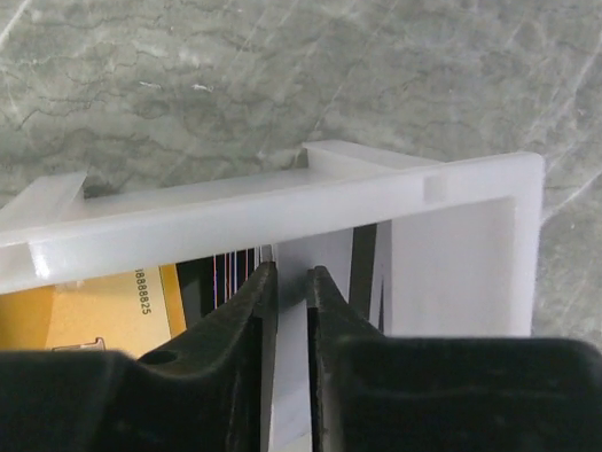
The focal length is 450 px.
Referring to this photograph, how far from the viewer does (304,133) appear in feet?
0.57

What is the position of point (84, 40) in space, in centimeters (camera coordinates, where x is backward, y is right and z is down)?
(-14.2, -6.9, -5.9)

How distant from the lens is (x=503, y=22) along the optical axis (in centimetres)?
19.2

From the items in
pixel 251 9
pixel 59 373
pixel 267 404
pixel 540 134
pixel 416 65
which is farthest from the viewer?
pixel 540 134

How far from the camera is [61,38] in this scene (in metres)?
0.14

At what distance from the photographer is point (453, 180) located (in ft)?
0.35

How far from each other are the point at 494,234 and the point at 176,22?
0.400 feet

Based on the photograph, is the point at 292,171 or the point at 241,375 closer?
the point at 241,375

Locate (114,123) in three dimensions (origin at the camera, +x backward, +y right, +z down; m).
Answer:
(-0.151, -0.063, -0.034)

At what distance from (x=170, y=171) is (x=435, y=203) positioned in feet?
0.32

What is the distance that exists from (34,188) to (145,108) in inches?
1.69

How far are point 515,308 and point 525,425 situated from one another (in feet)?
0.36

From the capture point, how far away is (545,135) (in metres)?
0.22

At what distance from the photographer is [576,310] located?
0.26m

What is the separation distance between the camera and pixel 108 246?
8.5 cm

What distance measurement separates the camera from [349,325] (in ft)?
0.30

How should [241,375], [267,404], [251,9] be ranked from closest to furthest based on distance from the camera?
1. [241,375]
2. [267,404]
3. [251,9]

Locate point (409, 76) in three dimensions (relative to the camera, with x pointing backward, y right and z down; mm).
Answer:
(-183, 45, -62)

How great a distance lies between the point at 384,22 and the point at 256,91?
0.192ft

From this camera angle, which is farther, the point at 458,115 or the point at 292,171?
the point at 458,115

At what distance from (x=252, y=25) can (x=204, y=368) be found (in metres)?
0.13

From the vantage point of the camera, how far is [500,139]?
207mm

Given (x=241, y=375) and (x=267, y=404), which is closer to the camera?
(x=241, y=375)
